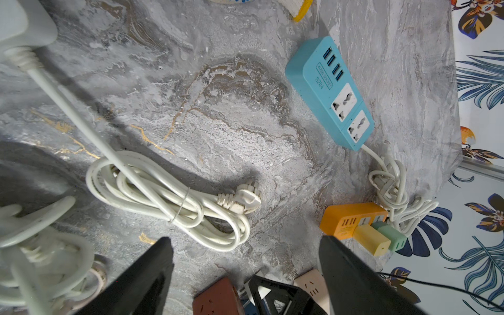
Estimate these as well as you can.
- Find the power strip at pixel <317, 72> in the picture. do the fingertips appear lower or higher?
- lower
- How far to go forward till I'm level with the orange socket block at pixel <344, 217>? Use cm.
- 15.5cm
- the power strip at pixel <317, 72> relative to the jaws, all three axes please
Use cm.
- 7.4cm to the right, 7.1cm up, 14.1cm forward
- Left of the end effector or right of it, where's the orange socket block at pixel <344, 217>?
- right
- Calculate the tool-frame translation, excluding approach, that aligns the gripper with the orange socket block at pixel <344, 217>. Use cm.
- 16.2cm to the right, 14.3cm down
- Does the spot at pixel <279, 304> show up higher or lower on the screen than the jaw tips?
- lower
